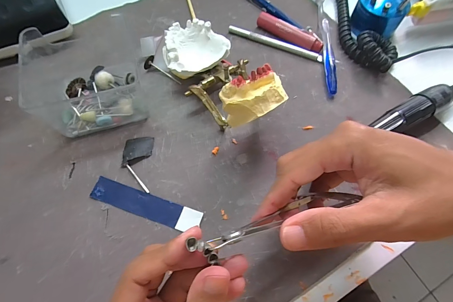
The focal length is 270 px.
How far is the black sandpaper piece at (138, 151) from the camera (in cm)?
26.4
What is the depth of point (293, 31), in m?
0.323
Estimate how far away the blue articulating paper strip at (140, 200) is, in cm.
24.2
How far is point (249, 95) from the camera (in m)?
0.204
